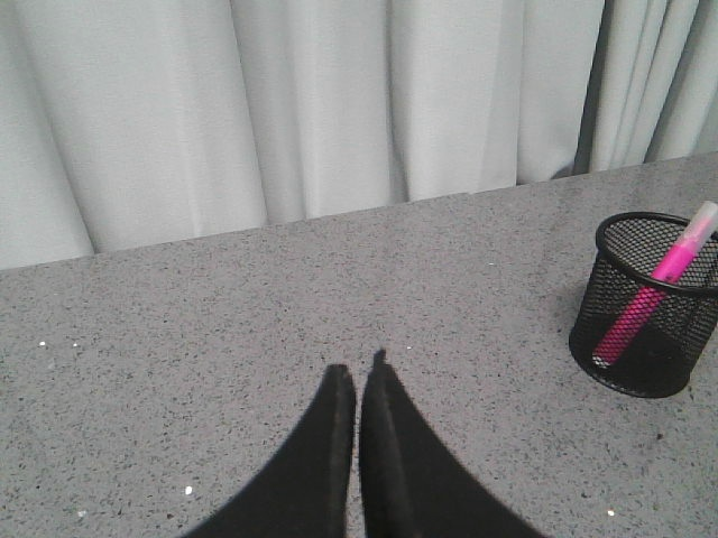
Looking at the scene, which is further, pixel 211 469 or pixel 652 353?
pixel 652 353

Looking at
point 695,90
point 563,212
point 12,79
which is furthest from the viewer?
point 695,90

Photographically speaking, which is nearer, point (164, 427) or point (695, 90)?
point (164, 427)

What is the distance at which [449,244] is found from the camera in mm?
523

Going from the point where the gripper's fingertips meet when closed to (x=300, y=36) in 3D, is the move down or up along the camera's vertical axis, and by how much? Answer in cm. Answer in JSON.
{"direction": "up", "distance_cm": 20.5}

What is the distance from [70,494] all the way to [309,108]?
33.8 centimetres

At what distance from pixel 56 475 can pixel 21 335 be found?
136 millimetres

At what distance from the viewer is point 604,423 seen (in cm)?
35.8

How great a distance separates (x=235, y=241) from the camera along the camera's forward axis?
0.521 metres

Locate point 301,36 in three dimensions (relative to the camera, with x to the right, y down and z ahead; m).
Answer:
(-0.048, -0.172, 0.453)

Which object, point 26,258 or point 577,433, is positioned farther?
point 26,258

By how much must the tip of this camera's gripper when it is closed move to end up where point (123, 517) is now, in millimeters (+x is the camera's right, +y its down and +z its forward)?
(-127, 114, 186)

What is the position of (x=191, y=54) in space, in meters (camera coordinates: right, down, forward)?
(-0.129, -0.147, 0.426)

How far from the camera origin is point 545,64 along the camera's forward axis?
22.92 inches

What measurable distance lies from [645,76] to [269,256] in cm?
45.5

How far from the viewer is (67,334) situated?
416mm

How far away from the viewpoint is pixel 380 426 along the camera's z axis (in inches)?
3.39

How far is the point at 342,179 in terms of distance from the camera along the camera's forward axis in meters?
0.548

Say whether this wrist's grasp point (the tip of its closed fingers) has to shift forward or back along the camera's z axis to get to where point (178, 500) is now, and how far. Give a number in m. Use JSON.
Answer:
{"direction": "forward", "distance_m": 0.195}

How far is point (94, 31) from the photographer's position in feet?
1.386

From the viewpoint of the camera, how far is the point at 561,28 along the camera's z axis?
56.2 centimetres

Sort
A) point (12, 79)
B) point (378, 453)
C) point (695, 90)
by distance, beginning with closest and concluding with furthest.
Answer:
1. point (378, 453)
2. point (12, 79)
3. point (695, 90)

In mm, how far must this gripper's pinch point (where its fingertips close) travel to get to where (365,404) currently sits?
22

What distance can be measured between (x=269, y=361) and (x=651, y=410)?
25.9 cm

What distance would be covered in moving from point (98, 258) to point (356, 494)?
455 mm

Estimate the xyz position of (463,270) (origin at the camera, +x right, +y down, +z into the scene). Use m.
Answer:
(0.092, 0.021, 0.491)

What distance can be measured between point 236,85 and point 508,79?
0.261 metres
